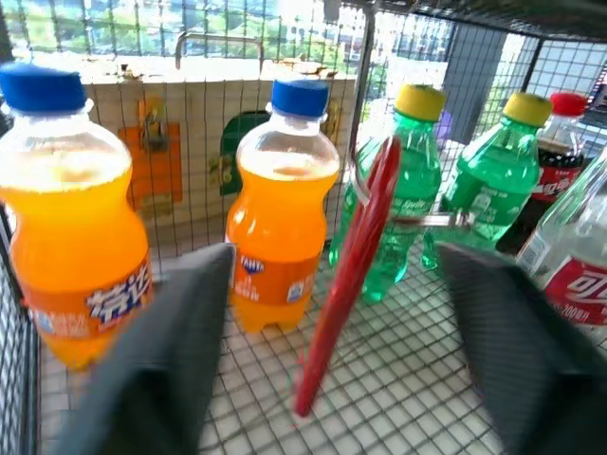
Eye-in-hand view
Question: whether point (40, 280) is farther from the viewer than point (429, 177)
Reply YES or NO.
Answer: NO

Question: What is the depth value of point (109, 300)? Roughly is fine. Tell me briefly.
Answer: Close to 7 inches.

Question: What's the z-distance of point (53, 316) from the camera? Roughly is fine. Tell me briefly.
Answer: I'd say 7 inches.

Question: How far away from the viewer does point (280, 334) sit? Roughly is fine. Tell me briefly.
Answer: I'd say 10 inches.

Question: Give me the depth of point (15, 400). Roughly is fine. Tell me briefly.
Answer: 8 inches from the camera.

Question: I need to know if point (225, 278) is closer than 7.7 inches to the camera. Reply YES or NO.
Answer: YES

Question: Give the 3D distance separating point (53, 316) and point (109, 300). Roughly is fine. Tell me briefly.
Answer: ~1 inch

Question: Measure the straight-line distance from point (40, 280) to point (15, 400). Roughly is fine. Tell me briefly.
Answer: My estimate is 3 inches.

